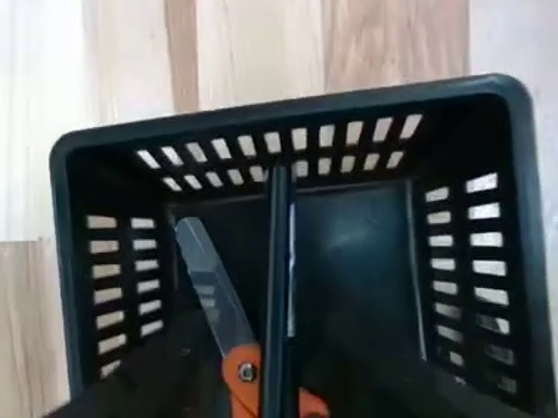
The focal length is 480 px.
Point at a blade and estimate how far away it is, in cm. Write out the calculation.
Location: (211, 284)
Opposite edges: (185, 219), (237, 344)
Apparent size = sqrt((237 - 185)^2 + (344 - 219)^2) = 135 px
True size: about 4.5 cm
Distance from the camera = focal length * true size / apparent size = 480 * 4.5 / 135 = 16.0 cm
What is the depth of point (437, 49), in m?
0.153
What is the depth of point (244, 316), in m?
0.157
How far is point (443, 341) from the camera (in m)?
0.143
